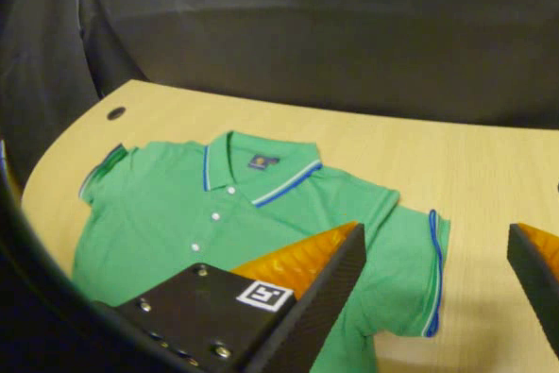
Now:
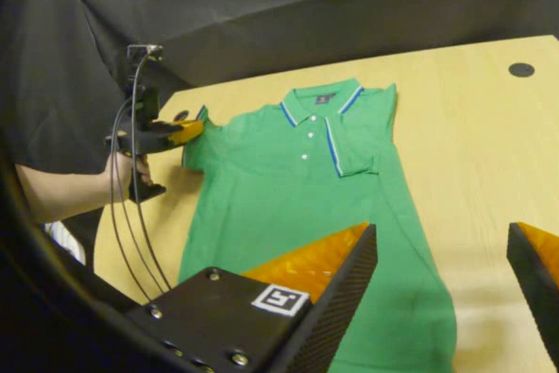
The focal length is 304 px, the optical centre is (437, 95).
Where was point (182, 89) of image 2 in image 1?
[137, 79]
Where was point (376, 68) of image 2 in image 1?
[353, 134]
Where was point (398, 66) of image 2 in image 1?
[387, 140]
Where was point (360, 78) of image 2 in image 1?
[323, 146]
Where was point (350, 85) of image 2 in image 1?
[305, 153]
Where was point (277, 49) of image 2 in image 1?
[235, 67]
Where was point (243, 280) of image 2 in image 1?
on the gripper
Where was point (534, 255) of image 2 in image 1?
on the gripper
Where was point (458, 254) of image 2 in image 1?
out of view
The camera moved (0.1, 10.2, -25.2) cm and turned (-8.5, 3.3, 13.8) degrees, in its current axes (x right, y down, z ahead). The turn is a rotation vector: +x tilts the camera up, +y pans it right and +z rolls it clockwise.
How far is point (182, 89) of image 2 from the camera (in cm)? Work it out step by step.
In image 1: (137, 79)
Lens distortion: too large to triangulate
Estimated depth ~ 70.7 cm
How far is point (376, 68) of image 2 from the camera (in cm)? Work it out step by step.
In image 1: (353, 134)
Lens distortion: too large to triangulate
Estimated depth ~ 68.1 cm
